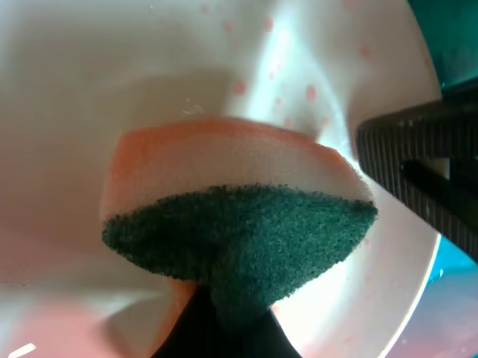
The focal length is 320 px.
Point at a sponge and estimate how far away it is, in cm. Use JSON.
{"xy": [235, 229], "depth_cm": 6.3}
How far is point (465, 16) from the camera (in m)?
0.085
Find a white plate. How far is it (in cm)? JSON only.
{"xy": [27, 118], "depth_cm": 7.0}
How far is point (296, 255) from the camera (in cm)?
6.8
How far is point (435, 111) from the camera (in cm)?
6.3
